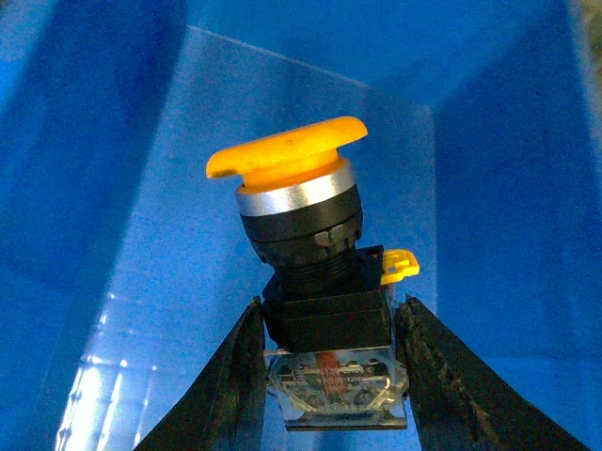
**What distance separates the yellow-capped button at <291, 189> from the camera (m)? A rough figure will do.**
~0.08 m.

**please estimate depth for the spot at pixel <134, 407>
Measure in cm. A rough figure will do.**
~24 cm.

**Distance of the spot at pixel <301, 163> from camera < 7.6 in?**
Yes.

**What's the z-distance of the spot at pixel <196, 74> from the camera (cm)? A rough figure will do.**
~35 cm.

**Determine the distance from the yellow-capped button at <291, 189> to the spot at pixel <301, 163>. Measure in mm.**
~7 mm.

